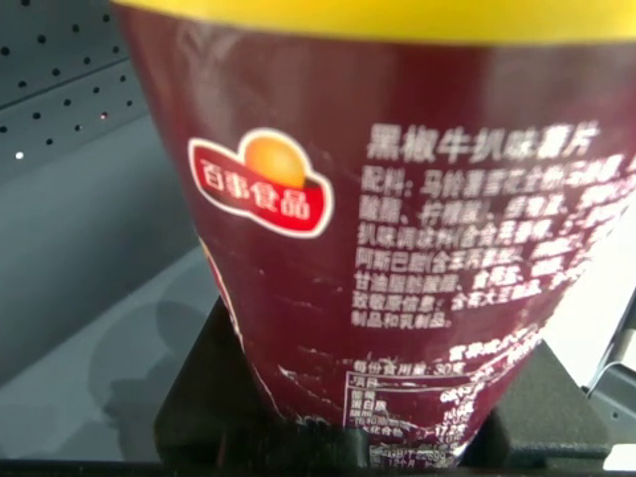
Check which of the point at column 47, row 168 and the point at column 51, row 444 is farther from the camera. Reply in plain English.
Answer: The point at column 47, row 168 is further away.
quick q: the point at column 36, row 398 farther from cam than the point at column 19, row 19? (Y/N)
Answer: N
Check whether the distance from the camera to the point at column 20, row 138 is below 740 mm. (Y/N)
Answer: Y
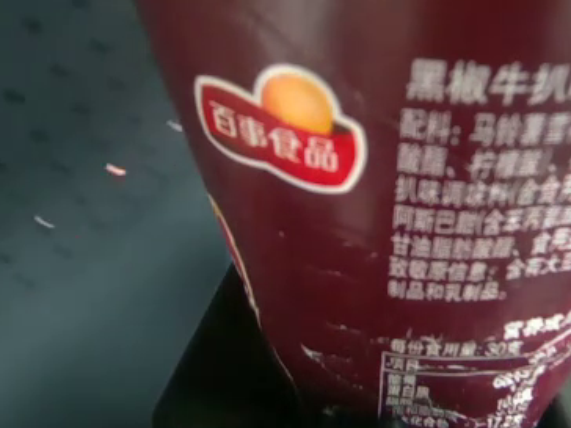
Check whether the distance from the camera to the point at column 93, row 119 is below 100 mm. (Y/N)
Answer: N
